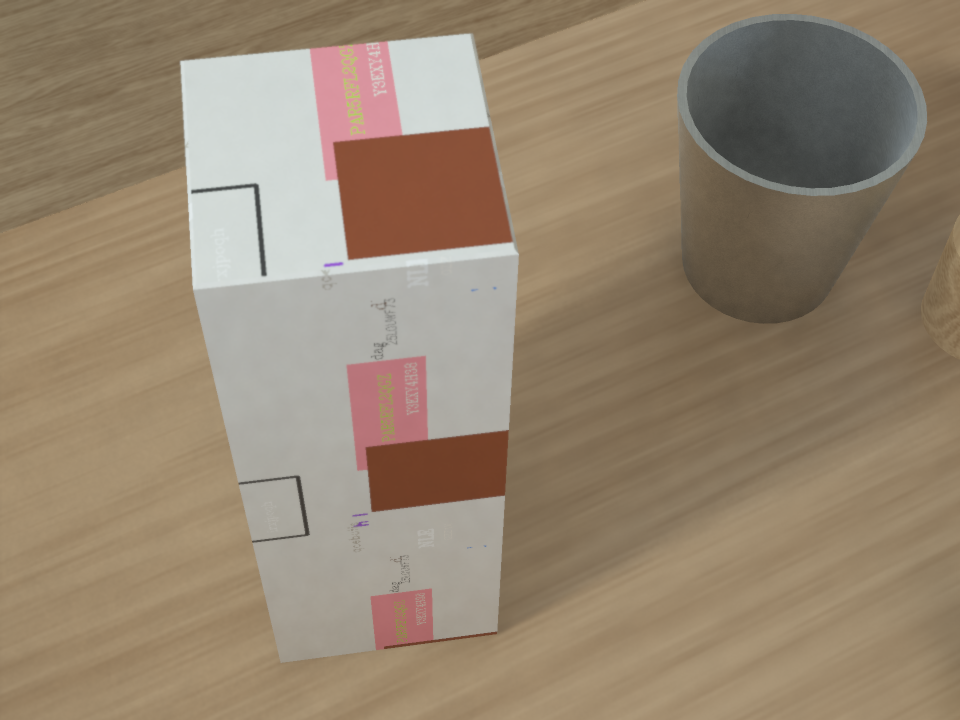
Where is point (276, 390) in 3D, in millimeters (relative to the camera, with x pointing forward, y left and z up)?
(341, 45, -7)

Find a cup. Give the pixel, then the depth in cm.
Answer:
(790, 133), 53.8 cm

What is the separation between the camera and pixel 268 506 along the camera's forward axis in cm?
38.3

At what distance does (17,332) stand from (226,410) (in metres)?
0.21

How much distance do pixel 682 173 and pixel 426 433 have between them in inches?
7.01

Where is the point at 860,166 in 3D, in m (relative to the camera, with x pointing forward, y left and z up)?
(0.523, -0.131, 0.066)

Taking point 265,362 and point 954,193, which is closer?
point 265,362

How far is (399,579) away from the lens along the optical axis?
1.402 ft

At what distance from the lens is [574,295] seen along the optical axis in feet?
1.78

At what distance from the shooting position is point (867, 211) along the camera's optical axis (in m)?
0.48

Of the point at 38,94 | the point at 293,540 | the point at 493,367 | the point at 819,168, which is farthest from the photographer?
the point at 38,94

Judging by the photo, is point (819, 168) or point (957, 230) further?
point (819, 168)

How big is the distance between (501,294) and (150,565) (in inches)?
8.14

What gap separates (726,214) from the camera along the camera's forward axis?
1.598 ft

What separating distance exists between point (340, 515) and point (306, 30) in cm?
153.6

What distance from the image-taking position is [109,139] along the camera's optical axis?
68.84 inches

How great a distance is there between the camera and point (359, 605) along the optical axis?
0.44 meters

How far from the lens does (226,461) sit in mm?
502
